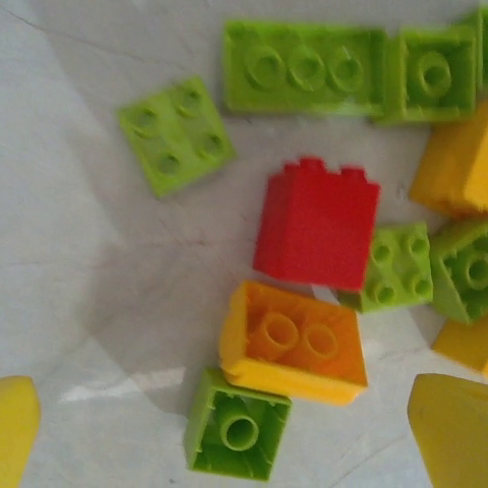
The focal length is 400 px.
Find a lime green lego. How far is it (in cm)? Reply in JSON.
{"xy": [285, 68], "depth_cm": 14.6}
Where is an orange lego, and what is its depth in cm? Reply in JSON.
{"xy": [290, 345], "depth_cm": 13.8}
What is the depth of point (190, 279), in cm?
15.8
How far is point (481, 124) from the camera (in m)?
0.147
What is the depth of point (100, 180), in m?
0.148
